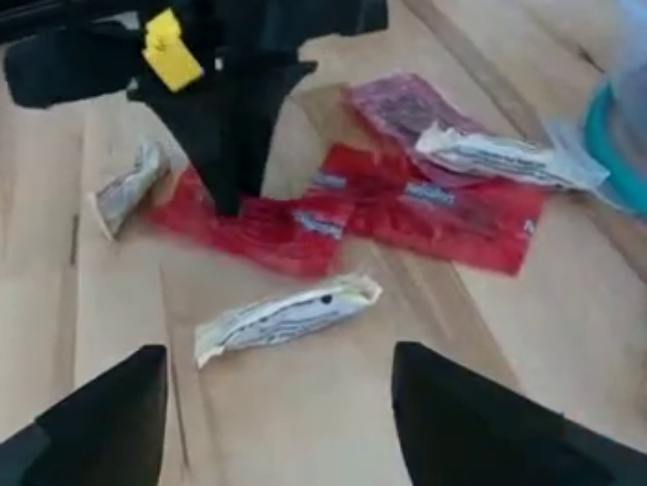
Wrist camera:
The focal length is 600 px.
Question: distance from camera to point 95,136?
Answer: Maybe 0.381 m.

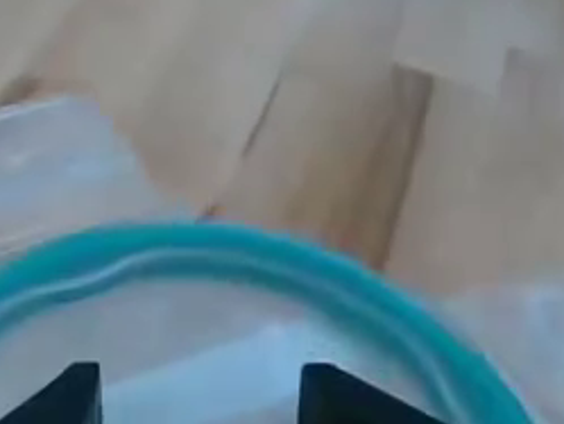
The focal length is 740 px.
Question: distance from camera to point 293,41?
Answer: Maybe 0.332 m.

